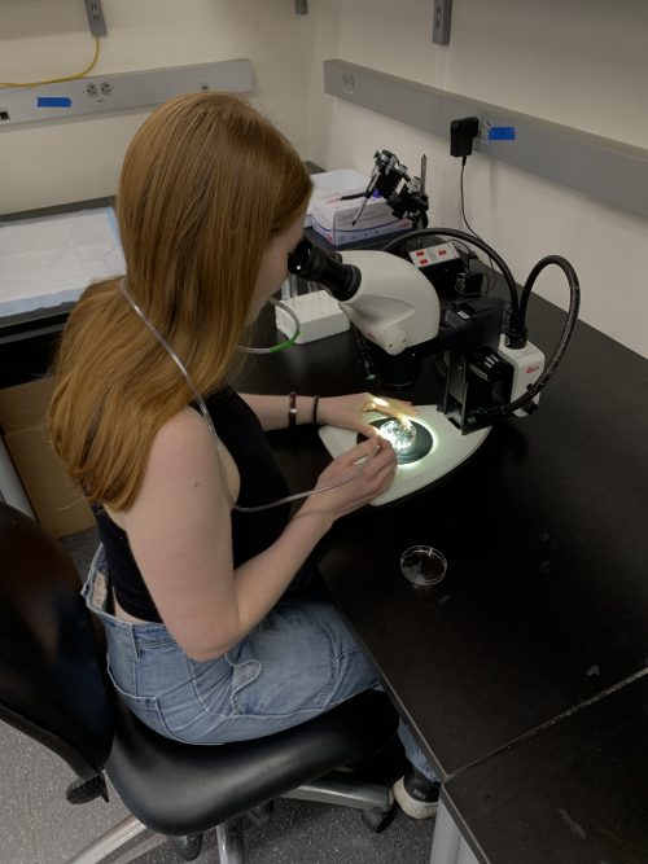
Give me the width of the microscope, please. Round it.
0.3m.
Does a 0.7m opening suffice to grasp the woman across its width?
Yes.
So which is further, the cardboard box at pixel (345, 215) or the woman?
The cardboard box.
the depth at the blue jeans? Round it.
1.3m.
